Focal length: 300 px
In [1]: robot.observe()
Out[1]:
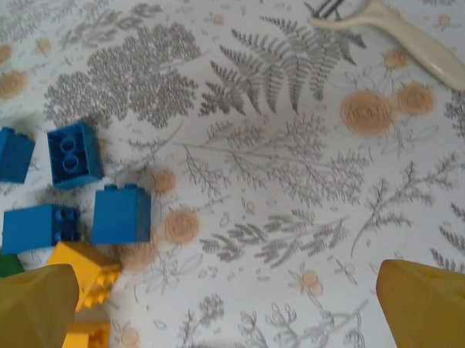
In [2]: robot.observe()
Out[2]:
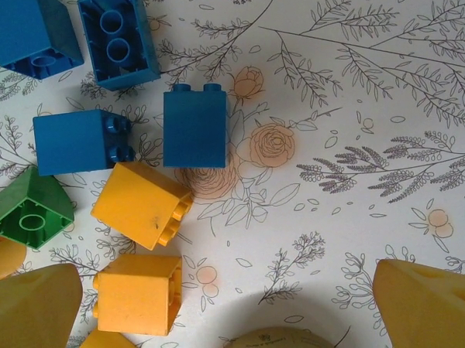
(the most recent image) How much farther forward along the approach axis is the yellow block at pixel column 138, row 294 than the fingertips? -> Estimated 4.4 centimetres.
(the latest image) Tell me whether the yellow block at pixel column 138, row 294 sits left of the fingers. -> Yes
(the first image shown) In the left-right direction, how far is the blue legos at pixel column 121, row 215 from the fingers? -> Something like 7.3 centimetres left.
